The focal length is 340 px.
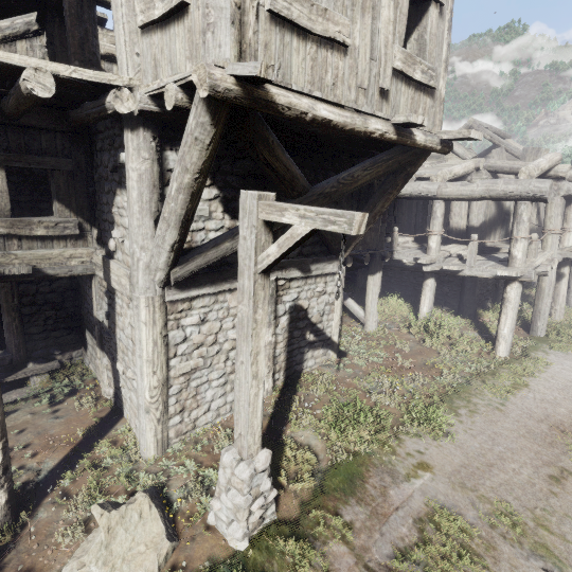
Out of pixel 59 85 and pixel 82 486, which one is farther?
pixel 82 486

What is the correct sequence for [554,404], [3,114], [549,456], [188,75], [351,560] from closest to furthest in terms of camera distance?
[188,75] < [351,560] < [3,114] < [549,456] < [554,404]

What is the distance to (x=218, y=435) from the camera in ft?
22.0

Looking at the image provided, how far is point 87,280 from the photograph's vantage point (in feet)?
26.7

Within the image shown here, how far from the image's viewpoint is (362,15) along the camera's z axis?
179 inches

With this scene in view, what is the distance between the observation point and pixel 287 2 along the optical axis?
3.68 m

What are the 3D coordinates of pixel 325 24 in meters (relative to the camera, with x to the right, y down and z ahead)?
(0.48, -3.14, 4.10)

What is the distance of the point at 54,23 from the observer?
7.52 meters

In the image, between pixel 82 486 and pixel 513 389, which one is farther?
pixel 513 389

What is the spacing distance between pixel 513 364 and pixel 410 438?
15.1 ft

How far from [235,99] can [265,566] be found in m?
5.64

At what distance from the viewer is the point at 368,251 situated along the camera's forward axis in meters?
9.75

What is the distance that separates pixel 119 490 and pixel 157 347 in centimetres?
247

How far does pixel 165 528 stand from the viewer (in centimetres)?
485

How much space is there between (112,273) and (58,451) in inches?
146

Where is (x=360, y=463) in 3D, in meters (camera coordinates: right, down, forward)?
(1.31, 3.13, 5.97)

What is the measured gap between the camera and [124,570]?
14.3 feet

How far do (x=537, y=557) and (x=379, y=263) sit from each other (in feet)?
24.2

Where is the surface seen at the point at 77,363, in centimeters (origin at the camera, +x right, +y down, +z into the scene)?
(-594, 223, 962)

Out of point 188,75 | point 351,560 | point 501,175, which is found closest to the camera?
point 188,75

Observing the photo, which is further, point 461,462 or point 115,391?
point 115,391

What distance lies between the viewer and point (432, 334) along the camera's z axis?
10.7m

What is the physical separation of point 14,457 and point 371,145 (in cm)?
927
